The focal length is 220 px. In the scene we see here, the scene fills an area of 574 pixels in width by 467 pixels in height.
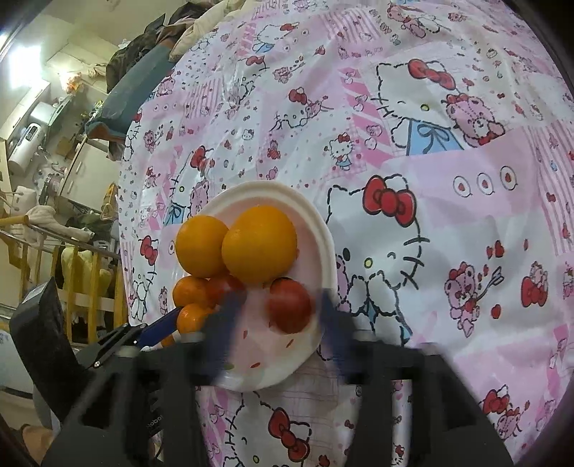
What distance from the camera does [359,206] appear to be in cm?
15.6

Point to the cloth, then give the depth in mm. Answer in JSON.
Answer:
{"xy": [448, 216], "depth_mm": 113}

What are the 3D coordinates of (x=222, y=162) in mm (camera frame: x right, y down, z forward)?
(-70, -97, 263)

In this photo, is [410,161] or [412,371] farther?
[410,161]

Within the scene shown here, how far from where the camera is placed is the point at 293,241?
6.60 inches

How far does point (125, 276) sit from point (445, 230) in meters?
0.527

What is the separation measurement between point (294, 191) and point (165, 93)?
0.435 m

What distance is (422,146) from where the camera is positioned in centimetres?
13.5

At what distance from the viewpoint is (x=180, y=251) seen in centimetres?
19.8

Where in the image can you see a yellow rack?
[83, 273]

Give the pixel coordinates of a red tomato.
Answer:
[290, 305]

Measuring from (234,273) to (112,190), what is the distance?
7.058ft

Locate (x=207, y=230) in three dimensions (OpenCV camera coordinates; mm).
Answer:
(-65, -8, 195)

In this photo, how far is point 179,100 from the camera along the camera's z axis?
37.7cm

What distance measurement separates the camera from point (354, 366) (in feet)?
0.204

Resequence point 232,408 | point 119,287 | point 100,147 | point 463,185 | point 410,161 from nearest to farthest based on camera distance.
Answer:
point 463,185 < point 410,161 < point 232,408 < point 119,287 < point 100,147

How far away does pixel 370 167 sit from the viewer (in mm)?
158

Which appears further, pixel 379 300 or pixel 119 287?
pixel 119 287

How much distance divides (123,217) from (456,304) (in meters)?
0.545

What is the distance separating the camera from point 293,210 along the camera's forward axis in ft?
0.599
